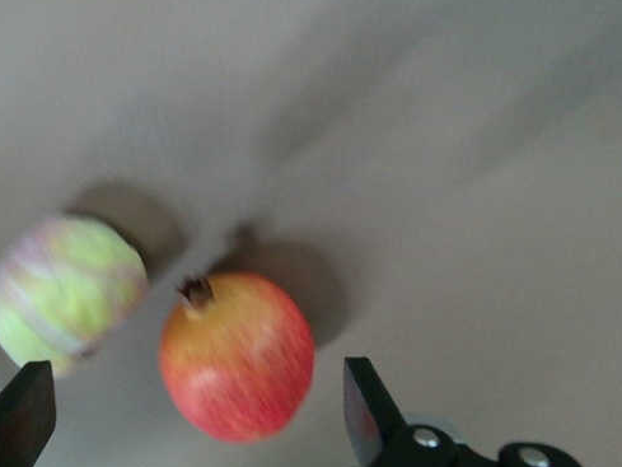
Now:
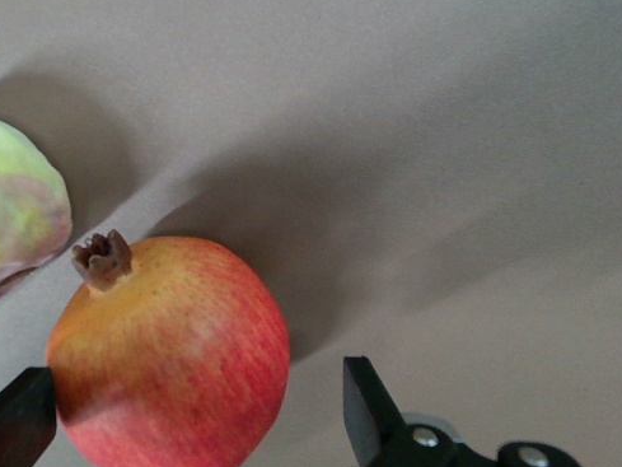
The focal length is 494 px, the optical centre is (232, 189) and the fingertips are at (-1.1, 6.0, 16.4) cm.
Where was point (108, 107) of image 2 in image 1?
[160, 199]
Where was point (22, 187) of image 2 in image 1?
[118, 271]
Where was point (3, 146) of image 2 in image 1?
[102, 247]
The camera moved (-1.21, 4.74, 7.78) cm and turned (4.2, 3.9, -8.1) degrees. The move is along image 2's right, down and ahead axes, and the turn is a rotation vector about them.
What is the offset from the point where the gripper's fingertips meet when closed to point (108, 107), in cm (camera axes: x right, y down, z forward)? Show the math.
Same point in image 1: (160, 199)
Lens distortion: small
With the camera's turn undone = (160, 199) rotated by (-4.2, -3.9, 8.1) degrees = (122, 223)
Disparity in y = 223 - 107 = 116 px
Pixels from centre = 223 - 189 = 34 px
Depth = (focal length * move down - pixels from centre * move ahead) / disparity = (494 * 4.74 - 34 * 7.78) / 116 = (2341.56 - 264.52) / 116 = 2077.04 / 116 = 17.9 cm
Right of the camera = (x - centre x) * depth / focal length = (108 - 232) * 17.9 / 494 = -4.5 cm
Down from the camera = (y - centre y) * depth / focal length = (107 - 189) * 17.9 / 494 = -3.0 cm
From the fingertips = (right, down, depth) - fingertips = (-4.5, -3.0, 17.9) - (-1.1, 6.0, 16.4) = (-3.4, -9.0, 1.5) cm
Is that point where the fingertips would close? no
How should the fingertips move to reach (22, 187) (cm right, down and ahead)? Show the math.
Same point in image 1: (118, 271)
Lens distortion: small
With the camera's turn undone = (118, 271) rotated by (-4.2, -3.9, 8.1) degrees = (67, 291)
Disparity in y = 291 - 187 = 104 px
Pixels from centre = 291 - 189 = 102 px
Depth = (focal length * move down - pixels from centre * move ahead) / disparity = (494 * 4.74 - 102 * 7.78) / 104 = (2341.56 - 793.56) / 104 = 1548 / 104 = 14.9 cm
Right of the camera = (x - centre x) * depth / focal length = (22 - 232) * 14.9 / 494 = -6.3 cm
Down from the camera = (y - centre y) * depth / focal length = (187 - 189) * 14.9 / 494 = -0.1 cm
From the fingertips = (right, down, depth) - fingertips = (-6.3, -0.1, 14.9) - (-1.1, 6.0, 16.4) = (-5.2, -6.1, -1.5) cm
Is that point where the fingertips would close? no
